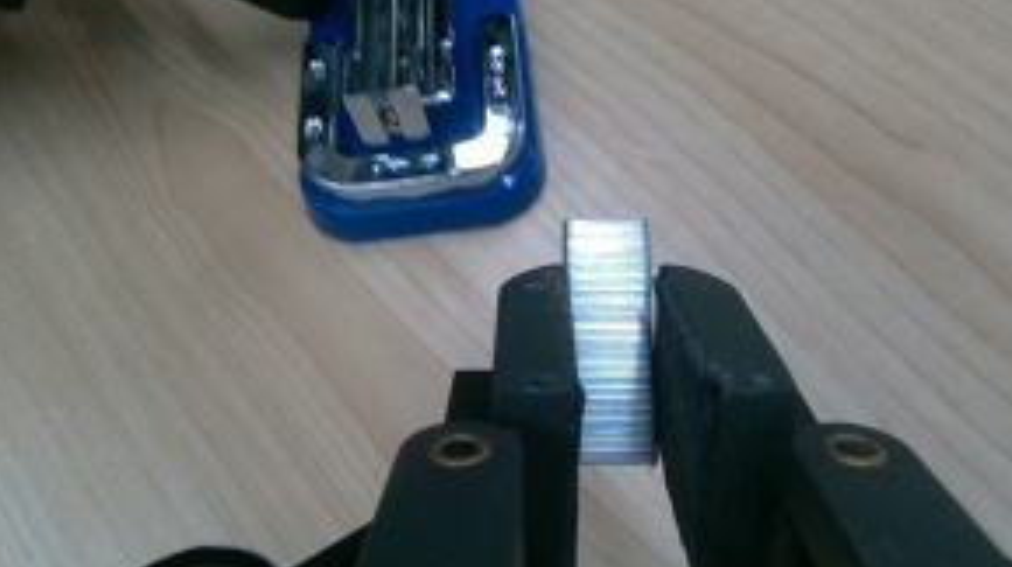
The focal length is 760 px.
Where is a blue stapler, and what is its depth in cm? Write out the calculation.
Location: (421, 159)
Endpoints: (302, 62), (522, 38)
Size in pixels = √((522 - 302)² + (62 - 38)²) = 221 px
Actual size ≈ 5.4 cm
Distance = focal length · actual size / size in pixels = 760 · 5.4 / 221 = 18.6 cm
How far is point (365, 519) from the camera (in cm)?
15.4
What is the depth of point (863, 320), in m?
0.162
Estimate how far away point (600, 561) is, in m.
0.146
